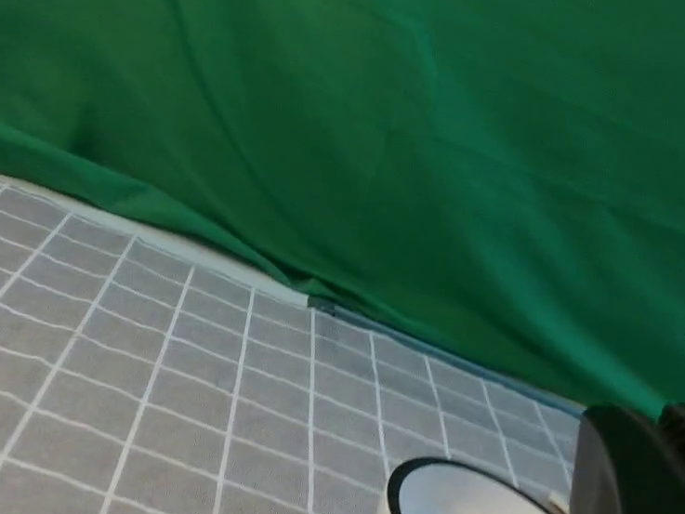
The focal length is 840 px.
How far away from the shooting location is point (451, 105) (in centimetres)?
64.7

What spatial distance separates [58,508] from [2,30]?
1.362 feet

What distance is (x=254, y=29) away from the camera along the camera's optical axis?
0.63 metres

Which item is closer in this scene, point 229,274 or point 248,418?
point 248,418

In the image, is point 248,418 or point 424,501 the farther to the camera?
point 248,418

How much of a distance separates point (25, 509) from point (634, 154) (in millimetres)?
514

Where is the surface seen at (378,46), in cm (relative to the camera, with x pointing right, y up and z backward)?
(2.7, 15.9, -63.3)

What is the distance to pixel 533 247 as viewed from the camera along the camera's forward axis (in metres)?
0.68

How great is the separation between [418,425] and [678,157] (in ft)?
0.99

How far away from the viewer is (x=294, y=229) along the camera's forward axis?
674 mm

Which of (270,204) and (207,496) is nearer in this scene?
(207,496)

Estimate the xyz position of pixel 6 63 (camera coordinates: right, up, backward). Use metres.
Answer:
(-0.255, 0.147, -0.634)

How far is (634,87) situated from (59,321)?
0.45 m

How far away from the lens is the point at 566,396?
714 millimetres

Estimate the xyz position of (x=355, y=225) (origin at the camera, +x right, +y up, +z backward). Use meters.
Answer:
(0.010, 0.025, -0.675)

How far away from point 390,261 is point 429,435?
0.571ft

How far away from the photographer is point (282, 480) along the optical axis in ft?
1.43

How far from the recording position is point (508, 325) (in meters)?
0.70

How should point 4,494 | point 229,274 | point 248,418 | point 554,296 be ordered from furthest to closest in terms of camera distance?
point 554,296
point 229,274
point 248,418
point 4,494

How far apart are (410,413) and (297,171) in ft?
0.69

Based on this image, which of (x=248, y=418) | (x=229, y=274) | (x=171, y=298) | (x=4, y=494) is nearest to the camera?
(x=4, y=494)

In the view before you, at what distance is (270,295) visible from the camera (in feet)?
2.11

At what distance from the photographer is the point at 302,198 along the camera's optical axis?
0.67 m
